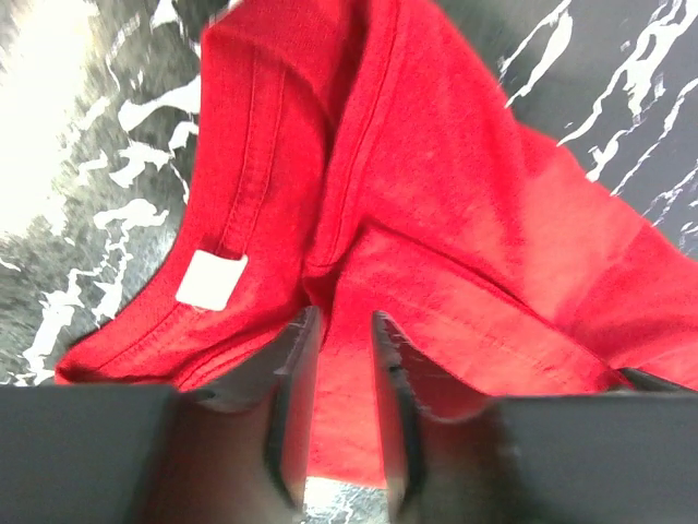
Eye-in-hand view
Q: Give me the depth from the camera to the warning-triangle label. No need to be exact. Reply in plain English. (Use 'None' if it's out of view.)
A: None
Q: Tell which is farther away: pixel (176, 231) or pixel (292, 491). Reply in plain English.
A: Pixel (176, 231) is more distant.
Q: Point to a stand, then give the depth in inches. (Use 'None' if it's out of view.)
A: None
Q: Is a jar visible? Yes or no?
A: No.
